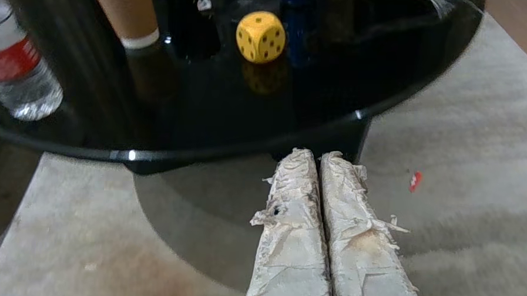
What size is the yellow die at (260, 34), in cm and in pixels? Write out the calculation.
Real size ≈ 6.7 cm
Edge pixels: (260, 11), (260, 63)
Size in the image = 63 − 11 = 52 px
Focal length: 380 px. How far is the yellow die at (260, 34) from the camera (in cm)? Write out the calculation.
Distance = focal length × real size ÷ size in the image = 380 × 6.7 ÷ 52 = 49.0 cm
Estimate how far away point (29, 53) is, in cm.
44.0
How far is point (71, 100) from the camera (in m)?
0.503
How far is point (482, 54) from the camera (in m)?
1.169
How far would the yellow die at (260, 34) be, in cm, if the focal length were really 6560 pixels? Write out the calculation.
Distance = focal length × real size ÷ size in the image = 6560 × 6.7 ÷ 52 = 845.2 cm
